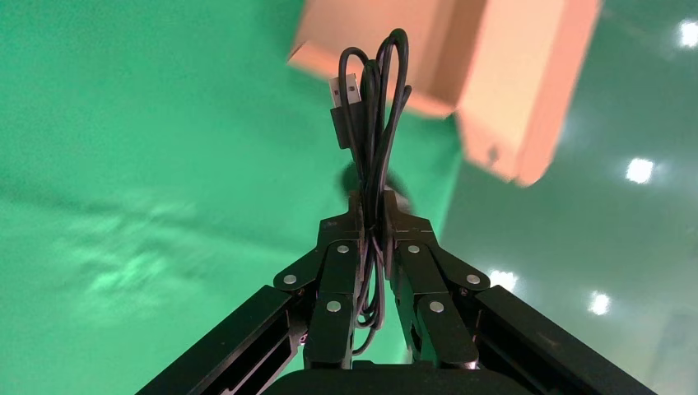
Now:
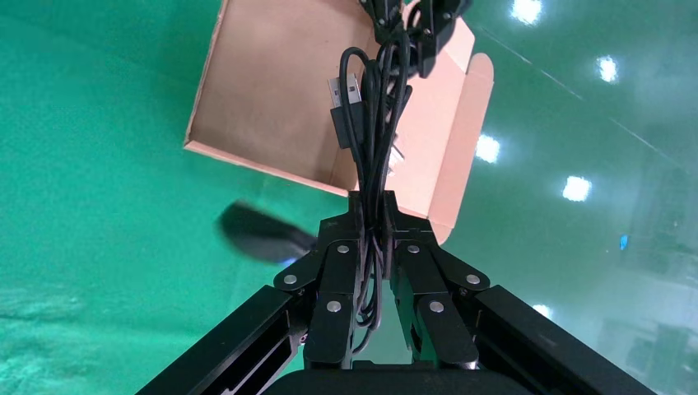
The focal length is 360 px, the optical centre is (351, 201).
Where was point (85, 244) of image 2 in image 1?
[203, 151]
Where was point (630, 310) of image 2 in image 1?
out of view
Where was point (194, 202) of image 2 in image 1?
[302, 116]
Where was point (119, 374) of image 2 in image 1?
[230, 282]
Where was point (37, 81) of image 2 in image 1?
out of view
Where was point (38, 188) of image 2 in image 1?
[164, 90]
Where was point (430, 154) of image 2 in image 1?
[536, 82]
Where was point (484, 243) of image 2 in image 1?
[586, 188]
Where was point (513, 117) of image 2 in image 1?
[628, 47]
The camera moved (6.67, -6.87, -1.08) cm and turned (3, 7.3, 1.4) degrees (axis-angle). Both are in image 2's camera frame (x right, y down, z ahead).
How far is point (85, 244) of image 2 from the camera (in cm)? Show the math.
In image 1: (203, 151)
Lens distortion: small
Without the rotation = (203, 151) rotated by (-3, -7.3, -1.4) degrees = (146, 172)
Shift in y = 172 - 244 = -72 px
Pixels from centre = 172 - 201 = -29 px
Depth = (focal length × move down - pixels from centre × move ahead) / shift = (360 × (-6.87) - (-29) × (-1.08)) / (-72) = (-2473.2 - 31.32) / (-72) = -2504.52 / (-72) = 34.8 cm
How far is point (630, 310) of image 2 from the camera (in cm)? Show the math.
In image 1: out of view, so can't triangulate
Depth ≈ 87.9 cm
